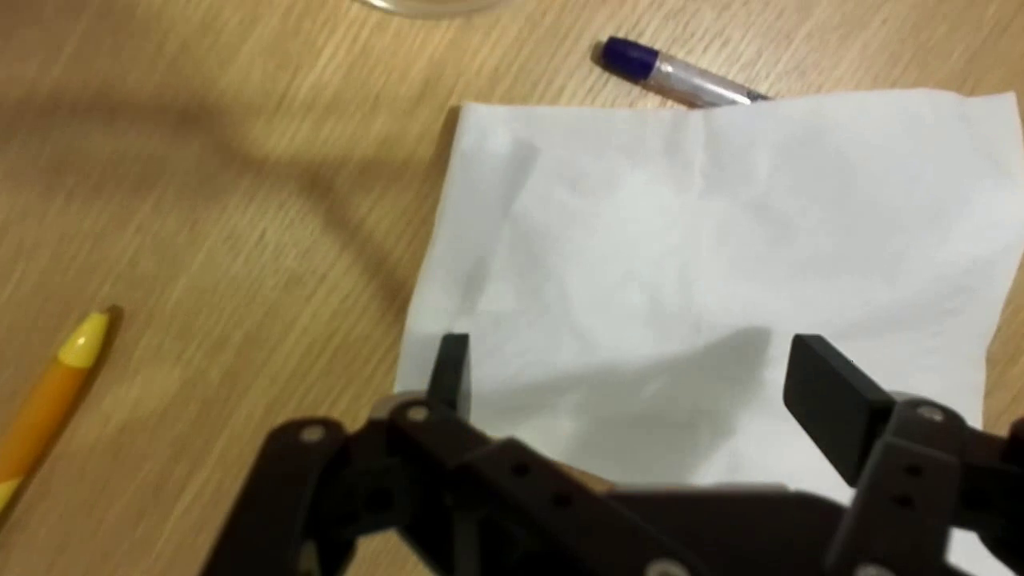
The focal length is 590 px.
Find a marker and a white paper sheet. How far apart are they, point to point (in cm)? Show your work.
Marker: pixel (674, 78), depth ≈ 16.7 cm
White paper sheet: pixel (662, 237), depth ≈ 17.8 cm
Offset in the image plane ≈ 4.4 cm
Depth offset = 17.8 - 16.7 = 1.1 cm
Distance = sqrt(offset in the image plane^2 + depth offset^2) = sqrt(4.4^2 + 1.1^2) = 4.5 cm
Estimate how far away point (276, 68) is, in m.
0.163
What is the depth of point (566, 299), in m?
0.178
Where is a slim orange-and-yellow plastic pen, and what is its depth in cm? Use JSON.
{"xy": [41, 417], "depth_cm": 16.9}
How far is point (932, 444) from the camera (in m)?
0.105
